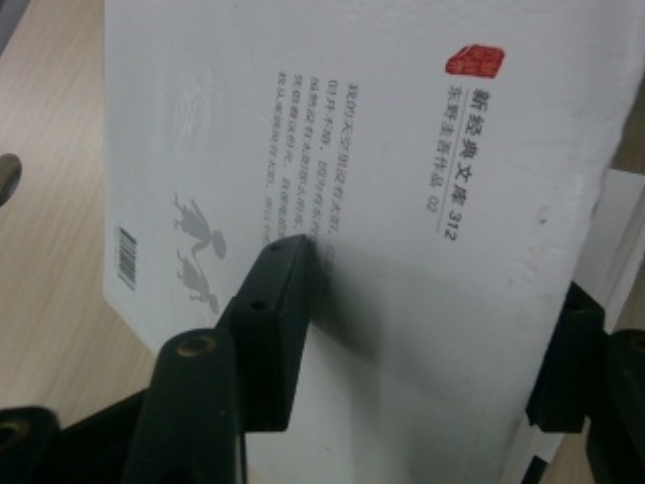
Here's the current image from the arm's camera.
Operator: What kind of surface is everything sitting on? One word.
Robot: Table
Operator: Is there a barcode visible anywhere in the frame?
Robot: Yes, there's one
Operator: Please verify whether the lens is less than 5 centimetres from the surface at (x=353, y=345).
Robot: nope
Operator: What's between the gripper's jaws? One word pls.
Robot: Book
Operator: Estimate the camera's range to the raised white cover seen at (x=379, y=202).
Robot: about 8.7 centimetres
